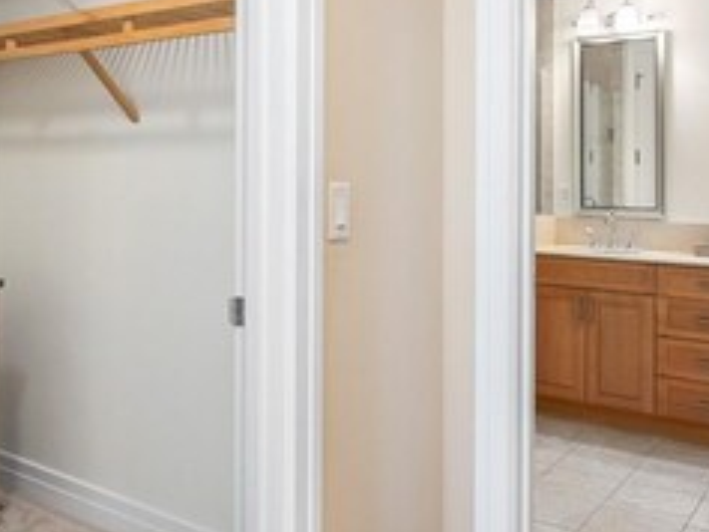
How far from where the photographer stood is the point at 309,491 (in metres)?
1.55

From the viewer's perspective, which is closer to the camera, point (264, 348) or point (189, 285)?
point (264, 348)

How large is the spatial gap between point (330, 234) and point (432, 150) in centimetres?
47

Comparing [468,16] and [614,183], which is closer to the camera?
[468,16]

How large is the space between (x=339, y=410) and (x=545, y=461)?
7.72 feet

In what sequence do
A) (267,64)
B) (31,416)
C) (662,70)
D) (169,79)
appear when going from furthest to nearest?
(662,70) > (31,416) > (169,79) > (267,64)

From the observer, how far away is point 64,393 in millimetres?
2982

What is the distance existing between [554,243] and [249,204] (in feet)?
11.7

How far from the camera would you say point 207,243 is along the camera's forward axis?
8.34 ft

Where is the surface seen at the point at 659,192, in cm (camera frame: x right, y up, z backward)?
(168, 43, -443)

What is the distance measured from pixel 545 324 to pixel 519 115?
2.51 meters

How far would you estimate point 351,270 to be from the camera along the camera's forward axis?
1645 mm

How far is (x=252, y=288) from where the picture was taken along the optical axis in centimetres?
151

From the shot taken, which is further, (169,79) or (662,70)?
(662,70)

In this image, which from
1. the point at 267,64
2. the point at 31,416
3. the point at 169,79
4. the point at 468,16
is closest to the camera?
the point at 267,64

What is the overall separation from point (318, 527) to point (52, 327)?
180 cm

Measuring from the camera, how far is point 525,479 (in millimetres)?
1999

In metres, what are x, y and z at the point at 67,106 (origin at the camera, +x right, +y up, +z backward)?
(-1.08, 0.61, -2.84)

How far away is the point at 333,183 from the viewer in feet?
5.14

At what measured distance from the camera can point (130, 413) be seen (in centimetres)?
280

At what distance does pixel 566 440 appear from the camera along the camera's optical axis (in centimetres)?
405

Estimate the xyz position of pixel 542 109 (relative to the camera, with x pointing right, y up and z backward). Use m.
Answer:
(1.14, 0.99, -4.79)

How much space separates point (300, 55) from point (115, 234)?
1.56 m
